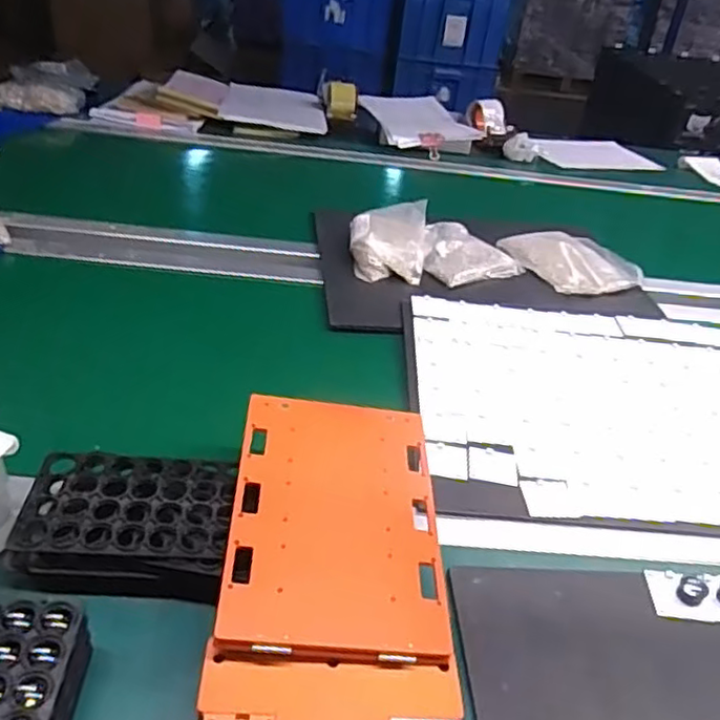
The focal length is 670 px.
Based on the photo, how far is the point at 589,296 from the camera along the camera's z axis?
0.959 meters

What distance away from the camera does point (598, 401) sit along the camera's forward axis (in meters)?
0.774

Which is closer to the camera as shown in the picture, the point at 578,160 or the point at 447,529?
the point at 447,529

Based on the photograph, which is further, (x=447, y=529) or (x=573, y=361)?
(x=573, y=361)

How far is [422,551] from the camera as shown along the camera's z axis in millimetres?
510

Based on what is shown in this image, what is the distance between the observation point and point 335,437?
1.933ft

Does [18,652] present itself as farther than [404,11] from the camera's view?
No

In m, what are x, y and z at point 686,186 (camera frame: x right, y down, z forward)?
(0.713, -0.379, 1.465)

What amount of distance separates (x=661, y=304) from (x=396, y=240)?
39.3 cm

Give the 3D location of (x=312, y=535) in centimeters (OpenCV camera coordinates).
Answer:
(-3.6, 13.3, 50.7)

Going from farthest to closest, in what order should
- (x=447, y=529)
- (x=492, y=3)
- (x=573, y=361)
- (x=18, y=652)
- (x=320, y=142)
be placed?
1. (x=492, y=3)
2. (x=320, y=142)
3. (x=573, y=361)
4. (x=447, y=529)
5. (x=18, y=652)

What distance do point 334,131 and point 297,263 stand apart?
57.4cm

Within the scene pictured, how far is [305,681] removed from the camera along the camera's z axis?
1.442 ft

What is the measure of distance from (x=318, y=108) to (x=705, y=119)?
166.5cm

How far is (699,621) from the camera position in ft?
1.790

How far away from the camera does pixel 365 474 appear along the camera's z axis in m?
0.561

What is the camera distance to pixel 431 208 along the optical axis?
4.890 feet

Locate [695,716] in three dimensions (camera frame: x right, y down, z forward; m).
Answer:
(0.241, 0.256, 0.483)

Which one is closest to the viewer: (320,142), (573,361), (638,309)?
(573,361)

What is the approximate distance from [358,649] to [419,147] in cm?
116.2

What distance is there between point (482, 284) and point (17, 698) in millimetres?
733

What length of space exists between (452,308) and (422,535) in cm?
42.3

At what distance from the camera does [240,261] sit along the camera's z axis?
96.4 cm
